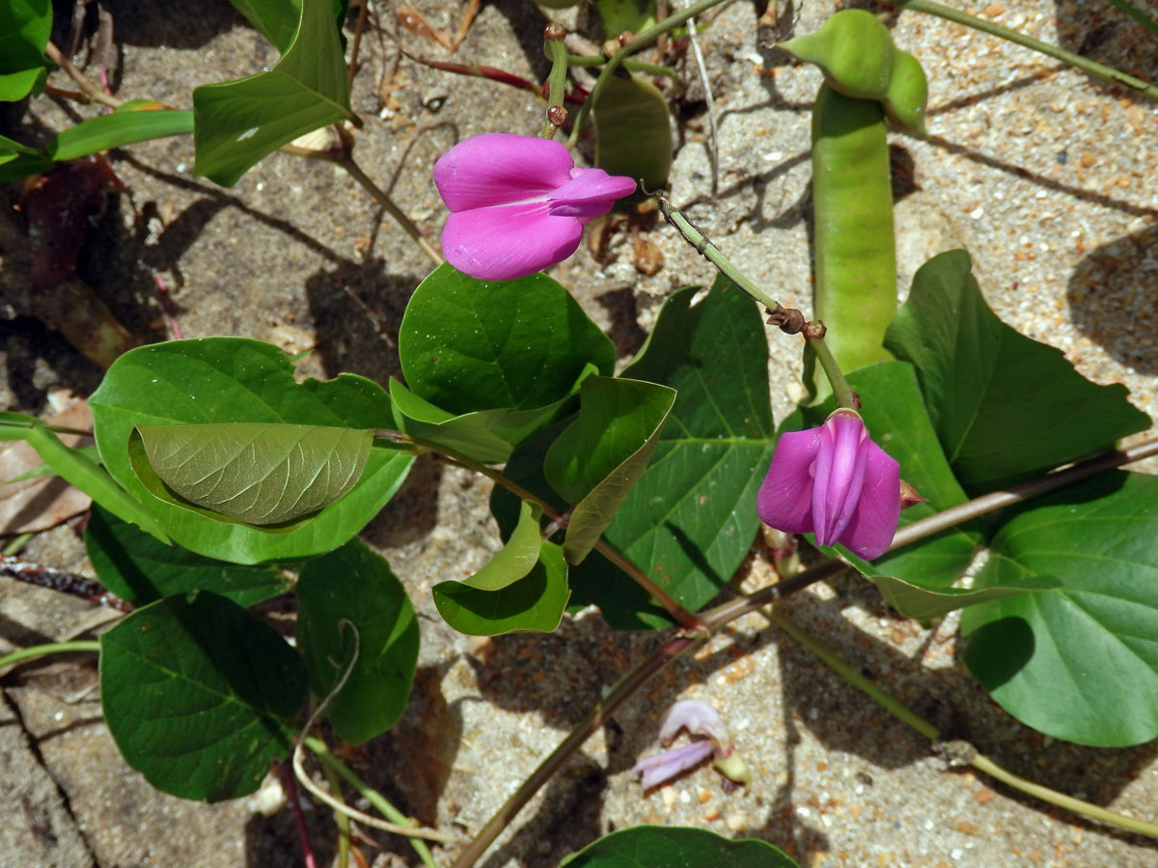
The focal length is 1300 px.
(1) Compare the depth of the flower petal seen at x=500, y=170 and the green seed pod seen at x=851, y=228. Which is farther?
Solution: the green seed pod
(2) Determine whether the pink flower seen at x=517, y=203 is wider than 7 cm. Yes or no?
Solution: no
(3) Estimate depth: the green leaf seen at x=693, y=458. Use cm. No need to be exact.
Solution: 41 cm
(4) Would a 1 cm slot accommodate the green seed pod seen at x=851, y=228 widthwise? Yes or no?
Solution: no
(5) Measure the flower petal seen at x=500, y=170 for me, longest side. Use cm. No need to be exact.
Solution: 3 cm
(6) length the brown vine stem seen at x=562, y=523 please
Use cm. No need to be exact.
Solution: 10 cm
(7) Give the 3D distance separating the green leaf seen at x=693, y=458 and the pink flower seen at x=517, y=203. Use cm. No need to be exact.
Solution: 12 cm
